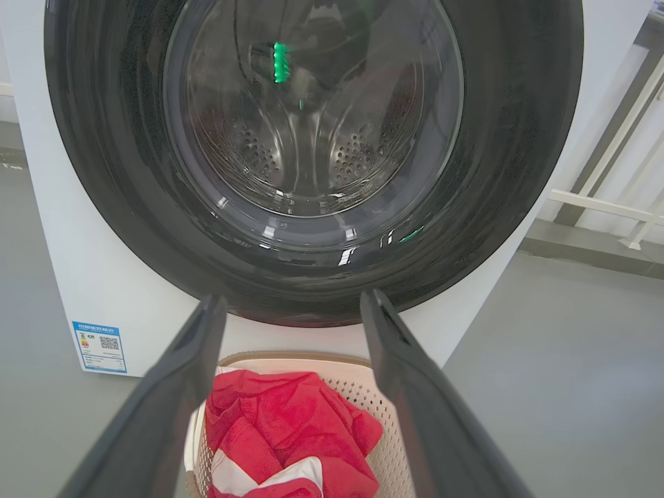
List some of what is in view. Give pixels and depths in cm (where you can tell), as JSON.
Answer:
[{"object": "door glass", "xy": [311, 111]}, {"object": "clothes", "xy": [284, 429], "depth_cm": 42.2}]

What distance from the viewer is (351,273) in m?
0.389

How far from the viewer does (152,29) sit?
0.263 metres

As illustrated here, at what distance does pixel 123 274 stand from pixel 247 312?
160 millimetres

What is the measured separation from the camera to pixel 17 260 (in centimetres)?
64.0

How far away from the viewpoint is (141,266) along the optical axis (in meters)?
0.387

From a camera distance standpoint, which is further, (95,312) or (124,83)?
(95,312)

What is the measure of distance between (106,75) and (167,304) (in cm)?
27.2

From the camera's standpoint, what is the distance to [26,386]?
17.87 inches

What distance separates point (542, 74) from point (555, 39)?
0.027 meters

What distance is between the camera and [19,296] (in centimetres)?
57.6

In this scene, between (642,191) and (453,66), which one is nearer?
(453,66)

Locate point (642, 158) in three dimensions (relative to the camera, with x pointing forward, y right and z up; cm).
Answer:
(117.5, 104.6, 30.5)

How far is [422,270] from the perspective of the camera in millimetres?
390

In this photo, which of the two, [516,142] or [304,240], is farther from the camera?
[304,240]

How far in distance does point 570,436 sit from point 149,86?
840 mm

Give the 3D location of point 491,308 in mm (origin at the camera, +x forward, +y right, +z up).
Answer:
(934, 421, -159)

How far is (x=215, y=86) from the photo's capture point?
1.038 feet
